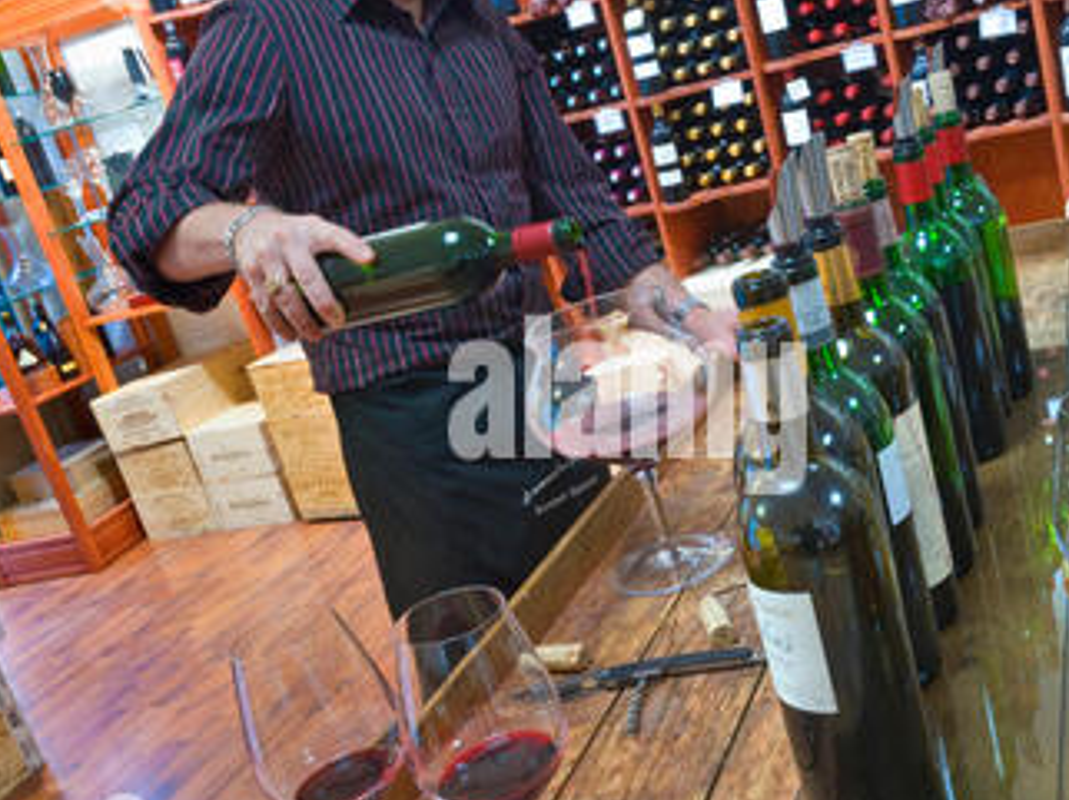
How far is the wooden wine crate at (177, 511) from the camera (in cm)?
555.9
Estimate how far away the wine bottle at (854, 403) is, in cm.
96.5
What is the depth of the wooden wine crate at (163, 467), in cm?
550.0
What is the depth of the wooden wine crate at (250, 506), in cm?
537.5
